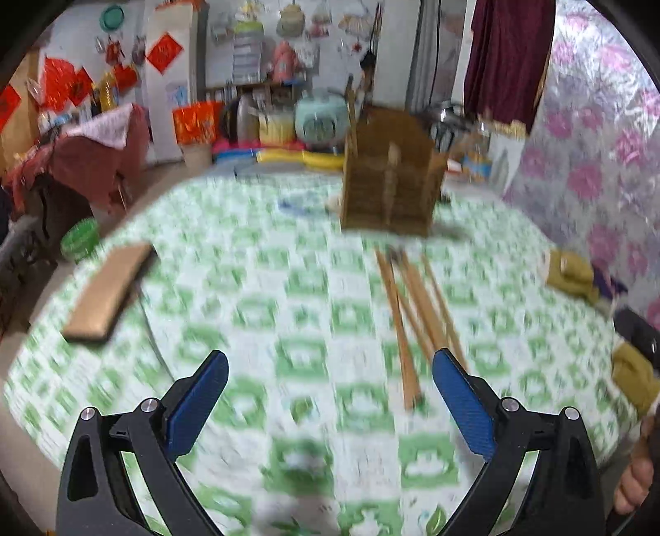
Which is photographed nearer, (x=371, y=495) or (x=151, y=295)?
(x=371, y=495)

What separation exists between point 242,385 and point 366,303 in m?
0.149

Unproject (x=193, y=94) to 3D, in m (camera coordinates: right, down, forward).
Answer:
(-1.232, -1.670, 1.560)

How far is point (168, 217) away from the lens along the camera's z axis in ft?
1.278

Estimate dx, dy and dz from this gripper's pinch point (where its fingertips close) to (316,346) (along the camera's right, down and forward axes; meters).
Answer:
(-0.013, 0.023, 0.086)

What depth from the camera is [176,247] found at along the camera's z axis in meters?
0.314

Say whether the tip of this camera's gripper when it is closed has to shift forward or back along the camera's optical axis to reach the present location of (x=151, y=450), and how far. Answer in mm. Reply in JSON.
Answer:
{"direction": "back", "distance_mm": 87}

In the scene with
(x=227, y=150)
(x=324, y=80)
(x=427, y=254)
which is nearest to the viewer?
(x=427, y=254)

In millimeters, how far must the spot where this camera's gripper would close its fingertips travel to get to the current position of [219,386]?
60

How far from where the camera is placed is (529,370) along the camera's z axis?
198 mm

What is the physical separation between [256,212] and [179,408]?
38.3cm

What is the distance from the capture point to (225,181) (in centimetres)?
55.0

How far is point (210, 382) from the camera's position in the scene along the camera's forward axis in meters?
0.089

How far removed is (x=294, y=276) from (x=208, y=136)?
6.155 ft

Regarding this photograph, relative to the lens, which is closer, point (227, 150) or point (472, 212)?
point (472, 212)

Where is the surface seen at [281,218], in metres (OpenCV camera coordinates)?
(-0.079, -0.099, 0.394)

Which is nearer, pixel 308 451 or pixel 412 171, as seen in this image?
pixel 308 451

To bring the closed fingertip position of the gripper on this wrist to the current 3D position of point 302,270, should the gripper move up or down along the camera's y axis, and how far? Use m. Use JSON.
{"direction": "up", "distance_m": 0.047}

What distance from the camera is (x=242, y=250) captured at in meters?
0.318

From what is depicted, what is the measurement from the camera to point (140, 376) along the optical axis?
0.516 feet

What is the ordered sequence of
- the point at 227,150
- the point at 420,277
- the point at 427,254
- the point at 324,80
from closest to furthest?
the point at 420,277 → the point at 427,254 → the point at 227,150 → the point at 324,80

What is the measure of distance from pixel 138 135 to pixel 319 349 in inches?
79.14

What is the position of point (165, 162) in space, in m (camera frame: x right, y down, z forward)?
(-1.712, -1.220, 2.007)

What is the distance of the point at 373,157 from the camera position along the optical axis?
1.166 feet

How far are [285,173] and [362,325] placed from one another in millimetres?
503

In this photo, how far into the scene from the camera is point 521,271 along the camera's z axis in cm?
34.3

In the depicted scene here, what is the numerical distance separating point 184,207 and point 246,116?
2.205ft
